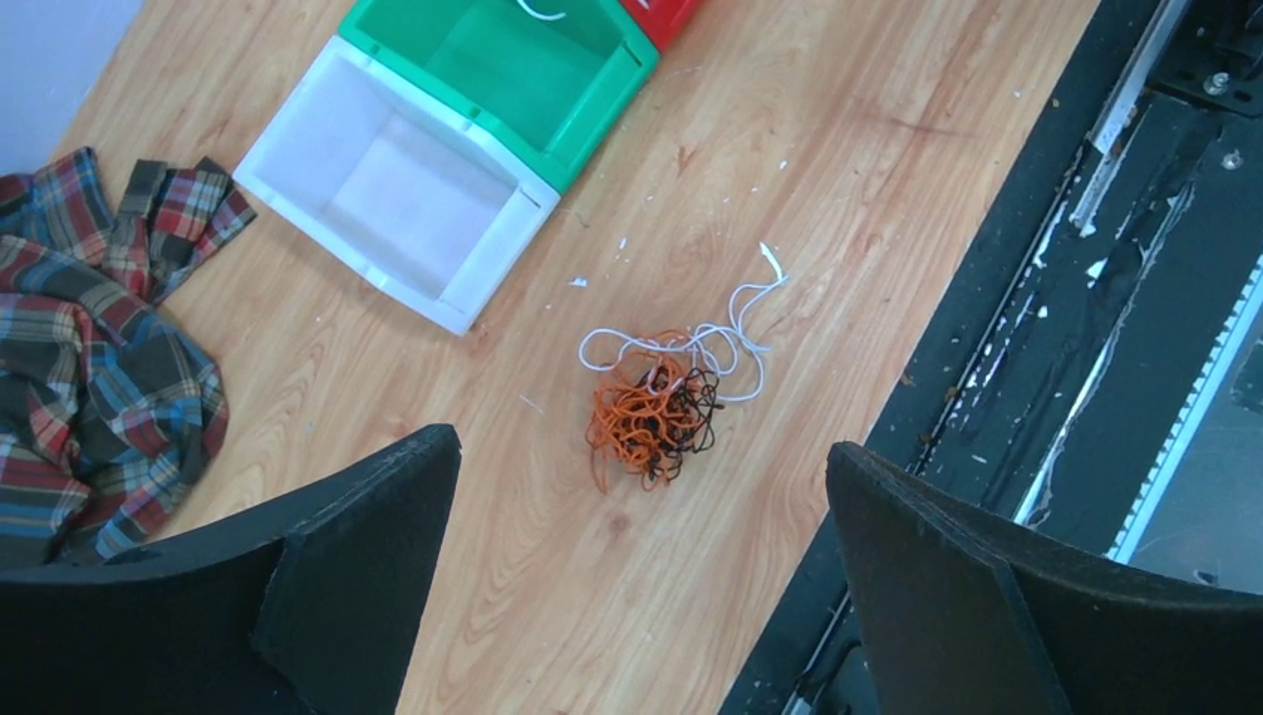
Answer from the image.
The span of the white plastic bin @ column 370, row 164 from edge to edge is 11.9 centimeters.
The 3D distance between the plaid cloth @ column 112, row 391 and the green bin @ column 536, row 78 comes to 39.9 centimeters.
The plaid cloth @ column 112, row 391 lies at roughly 48.0 centimeters from the camera.
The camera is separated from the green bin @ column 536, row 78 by 48.9 centimeters.
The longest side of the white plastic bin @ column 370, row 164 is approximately 18.5 centimeters.
